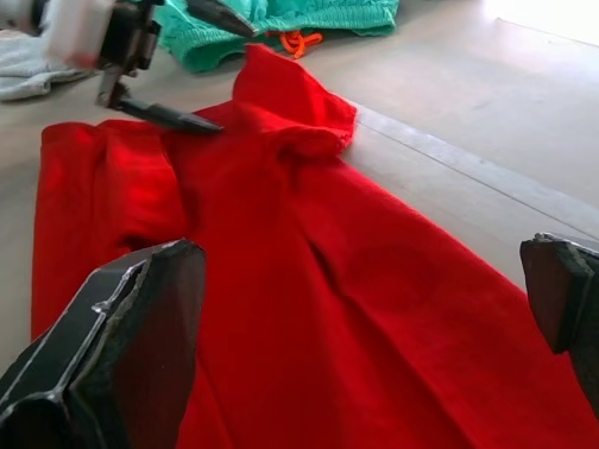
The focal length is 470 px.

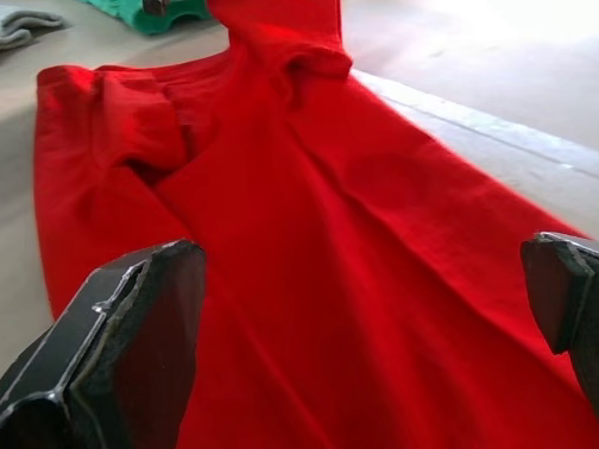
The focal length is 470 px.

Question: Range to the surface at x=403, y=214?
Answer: about 20.5 centimetres

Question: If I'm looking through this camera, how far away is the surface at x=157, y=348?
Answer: about 7.1 centimetres

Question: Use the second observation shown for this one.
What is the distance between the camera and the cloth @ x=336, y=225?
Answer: about 19.9 centimetres

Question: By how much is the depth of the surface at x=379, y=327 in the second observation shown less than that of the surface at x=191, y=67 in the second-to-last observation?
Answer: 26.9 centimetres

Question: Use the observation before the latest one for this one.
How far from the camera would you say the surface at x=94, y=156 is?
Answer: about 29.7 centimetres

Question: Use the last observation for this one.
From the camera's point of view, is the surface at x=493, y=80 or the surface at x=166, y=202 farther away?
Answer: the surface at x=493, y=80

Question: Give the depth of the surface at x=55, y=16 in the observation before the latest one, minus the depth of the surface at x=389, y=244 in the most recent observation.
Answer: 6.3 centimetres

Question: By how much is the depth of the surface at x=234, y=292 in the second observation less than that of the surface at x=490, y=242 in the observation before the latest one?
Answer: 5.0 centimetres

